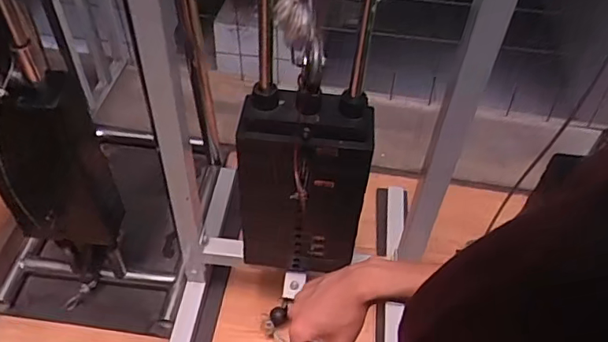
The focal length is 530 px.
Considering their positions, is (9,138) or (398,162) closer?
(9,138)

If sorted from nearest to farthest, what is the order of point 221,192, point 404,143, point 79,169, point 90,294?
point 79,169 → point 90,294 → point 221,192 → point 404,143

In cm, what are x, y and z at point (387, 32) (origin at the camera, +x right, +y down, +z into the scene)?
(30.1, -50.1, 191.8)

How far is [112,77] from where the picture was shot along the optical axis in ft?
6.53

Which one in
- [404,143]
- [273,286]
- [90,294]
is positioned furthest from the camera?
[404,143]

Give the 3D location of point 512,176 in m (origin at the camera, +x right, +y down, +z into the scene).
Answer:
(0.719, 0.020, 1.829)

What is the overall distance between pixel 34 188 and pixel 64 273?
0.45 metres

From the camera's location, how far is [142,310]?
4.622 feet

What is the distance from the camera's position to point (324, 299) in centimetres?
50.5

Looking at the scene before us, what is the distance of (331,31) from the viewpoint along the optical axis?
6.576 feet

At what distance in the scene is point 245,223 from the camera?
1113 mm

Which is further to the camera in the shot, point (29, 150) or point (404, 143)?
point (404, 143)

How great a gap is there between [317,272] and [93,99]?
3.926ft

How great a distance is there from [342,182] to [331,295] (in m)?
0.54

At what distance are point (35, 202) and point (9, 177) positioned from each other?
100 millimetres

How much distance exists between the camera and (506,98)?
6.478 feet

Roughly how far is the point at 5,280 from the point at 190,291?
490 millimetres

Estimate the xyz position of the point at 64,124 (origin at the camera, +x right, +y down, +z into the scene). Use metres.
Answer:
(-0.465, -0.091, 1.030)

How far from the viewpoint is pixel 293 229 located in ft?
3.76

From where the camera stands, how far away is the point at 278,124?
3.136 feet

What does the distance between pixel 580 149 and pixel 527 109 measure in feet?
0.92

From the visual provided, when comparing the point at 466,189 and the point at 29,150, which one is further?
the point at 466,189

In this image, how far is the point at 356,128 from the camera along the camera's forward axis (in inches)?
38.63
